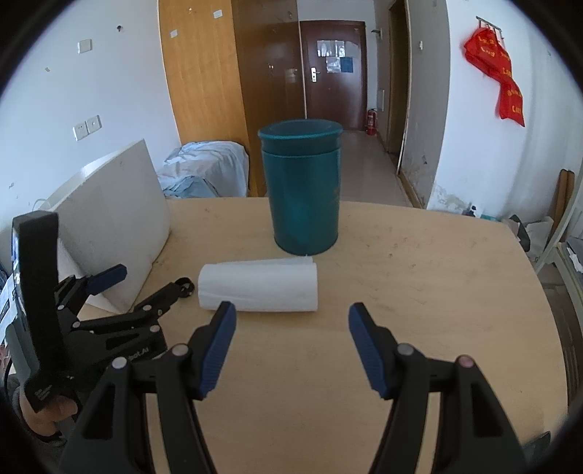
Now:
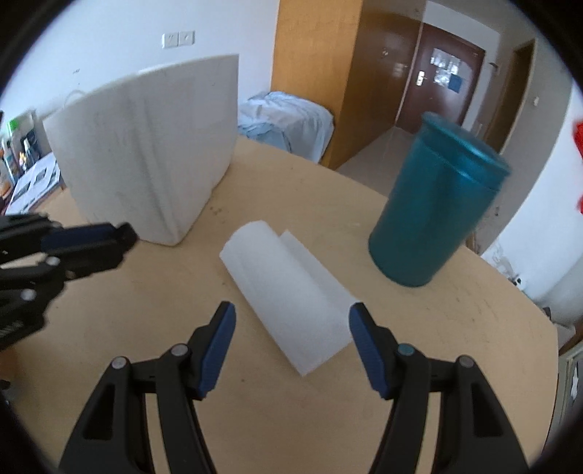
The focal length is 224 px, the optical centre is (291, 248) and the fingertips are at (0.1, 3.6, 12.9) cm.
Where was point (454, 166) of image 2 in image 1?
[293, 156]
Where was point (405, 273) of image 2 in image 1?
[309, 246]
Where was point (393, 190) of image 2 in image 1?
[269, 194]
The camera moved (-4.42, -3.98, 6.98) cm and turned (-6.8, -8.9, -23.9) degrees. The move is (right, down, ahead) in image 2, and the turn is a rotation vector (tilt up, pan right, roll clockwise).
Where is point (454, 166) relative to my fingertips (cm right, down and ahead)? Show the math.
Match in image 1: (293, 156)
Lens distortion: too large to triangulate
Depth by eye ≈ 11.2 cm
Right of the camera ≈ 10.8 cm
Down from the camera ≈ -5.4 cm
Offset = (right, down, depth) - fingertips = (10.8, -5.4, 11.2) - (0.1, 3.6, 12.9) = (10.7, -9.0, -1.7) cm
If I closed now, would that point be between the fingertips? no
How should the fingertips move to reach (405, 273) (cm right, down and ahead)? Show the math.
Match in image 1: (309, 246)
Lens distortion: too large to triangulate
Depth by eye ≈ 18.9 cm
Right of the camera ≈ 10.6 cm
Down from the camera ≈ 2.3 cm
Offset = (right, down, depth) - fingertips = (10.6, 2.3, 18.9) - (0.1, 3.6, 12.9) = (10.5, -1.3, 6.0) cm
If I closed now, would that point be between the fingertips? no
